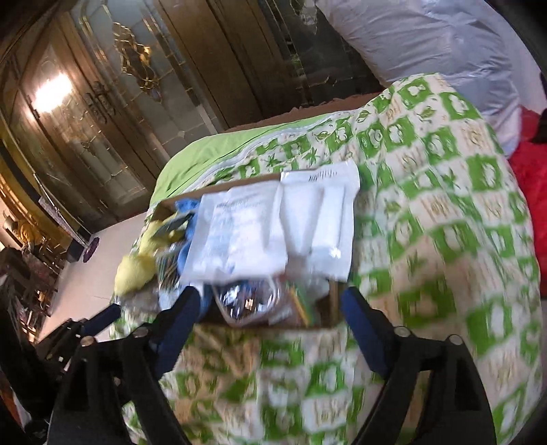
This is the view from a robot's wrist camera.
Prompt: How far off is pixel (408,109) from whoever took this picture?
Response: Roughly 7.0 inches.

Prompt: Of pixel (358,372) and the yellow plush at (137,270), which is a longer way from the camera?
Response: The yellow plush at (137,270).

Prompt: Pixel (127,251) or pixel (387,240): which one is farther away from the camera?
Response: Pixel (127,251).

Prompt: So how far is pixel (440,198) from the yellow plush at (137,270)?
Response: Roughly 14.1 inches.

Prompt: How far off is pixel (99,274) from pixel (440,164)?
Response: Roughly 77.5 inches.

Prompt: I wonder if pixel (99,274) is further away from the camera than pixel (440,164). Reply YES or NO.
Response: YES.

